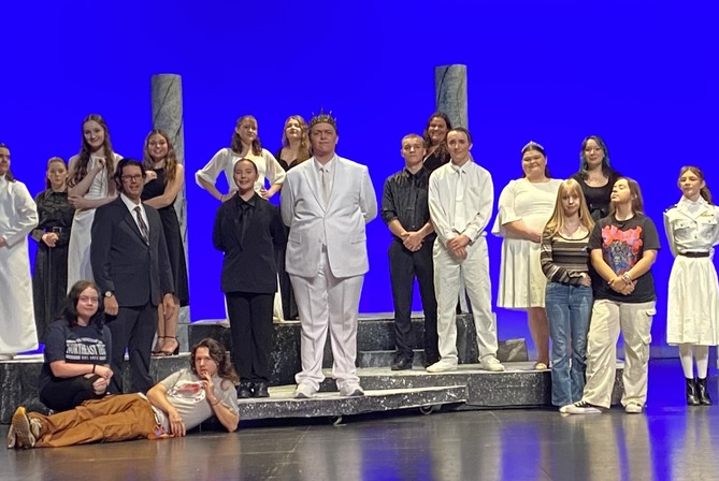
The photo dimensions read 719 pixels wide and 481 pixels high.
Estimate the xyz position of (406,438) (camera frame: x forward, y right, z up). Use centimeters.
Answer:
(629, 23, -97)

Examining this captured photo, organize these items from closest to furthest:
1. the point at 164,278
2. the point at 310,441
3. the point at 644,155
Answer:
the point at 310,441 → the point at 164,278 → the point at 644,155

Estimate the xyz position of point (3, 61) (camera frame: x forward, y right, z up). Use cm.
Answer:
(1171, -322, 162)

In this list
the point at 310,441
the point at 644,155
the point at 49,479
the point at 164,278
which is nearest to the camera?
the point at 49,479

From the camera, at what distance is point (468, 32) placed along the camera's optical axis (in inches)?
461

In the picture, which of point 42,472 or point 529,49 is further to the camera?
point 529,49

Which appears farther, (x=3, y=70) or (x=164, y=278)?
(x=3, y=70)

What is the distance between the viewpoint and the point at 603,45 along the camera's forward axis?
1168 cm

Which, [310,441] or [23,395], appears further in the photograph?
[23,395]

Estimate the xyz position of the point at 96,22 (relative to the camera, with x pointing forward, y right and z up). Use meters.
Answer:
(11.75, -2.40, 1.99)

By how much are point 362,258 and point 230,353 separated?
41.6 inches

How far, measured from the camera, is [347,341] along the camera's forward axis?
7.10 meters

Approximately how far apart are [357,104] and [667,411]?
17.5 feet

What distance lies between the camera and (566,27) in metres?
11.7

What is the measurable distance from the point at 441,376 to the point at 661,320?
459cm

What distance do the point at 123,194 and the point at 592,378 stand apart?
288 centimetres

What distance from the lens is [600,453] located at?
18.2 ft

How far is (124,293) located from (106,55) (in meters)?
5.08

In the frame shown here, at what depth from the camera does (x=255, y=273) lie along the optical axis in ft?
23.3

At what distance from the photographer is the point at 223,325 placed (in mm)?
8076

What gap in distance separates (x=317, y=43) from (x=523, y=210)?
4.56 m

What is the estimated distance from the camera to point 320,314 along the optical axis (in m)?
7.00

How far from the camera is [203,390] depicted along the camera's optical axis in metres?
6.76
